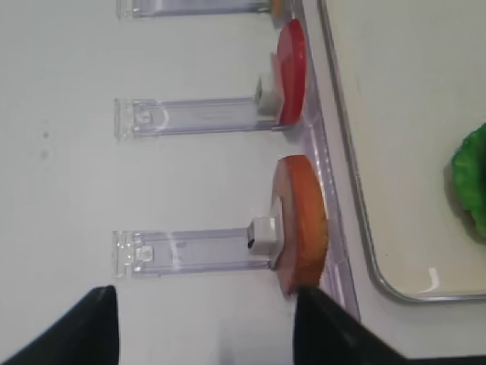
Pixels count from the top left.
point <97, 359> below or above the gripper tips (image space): below
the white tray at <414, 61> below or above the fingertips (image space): above
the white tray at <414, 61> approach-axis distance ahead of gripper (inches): 14
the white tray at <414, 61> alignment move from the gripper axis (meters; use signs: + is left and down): [-0.20, -0.04]
